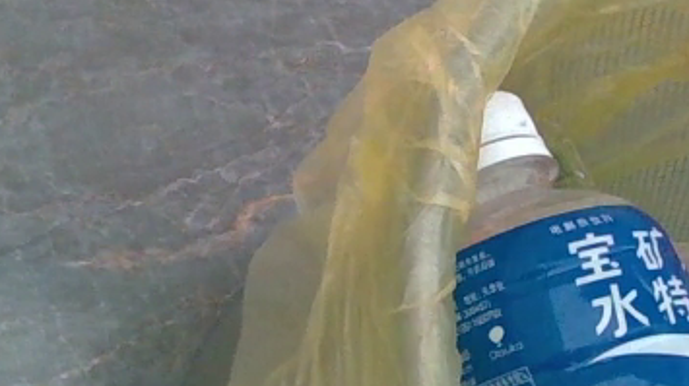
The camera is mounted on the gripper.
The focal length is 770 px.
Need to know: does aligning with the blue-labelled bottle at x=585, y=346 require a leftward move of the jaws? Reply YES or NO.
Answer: NO
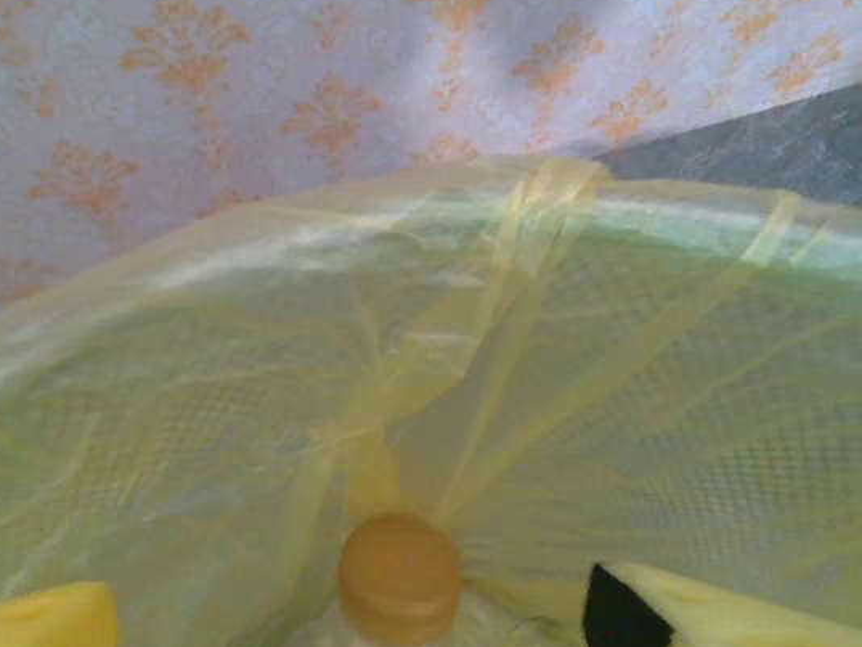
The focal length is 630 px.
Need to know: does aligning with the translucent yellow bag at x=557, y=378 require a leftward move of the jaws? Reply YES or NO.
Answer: NO
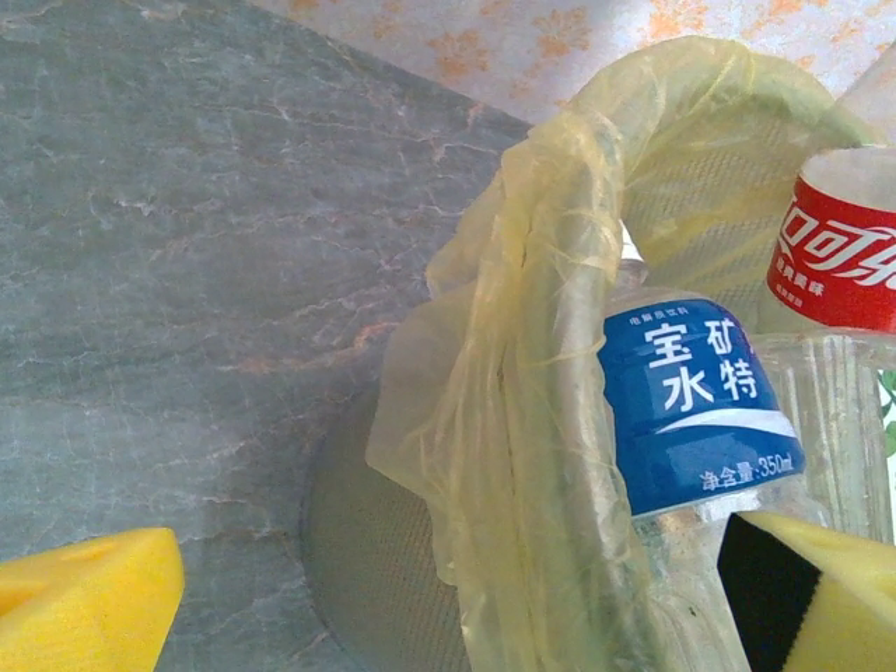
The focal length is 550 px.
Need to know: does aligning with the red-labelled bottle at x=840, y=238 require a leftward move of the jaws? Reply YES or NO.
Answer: NO
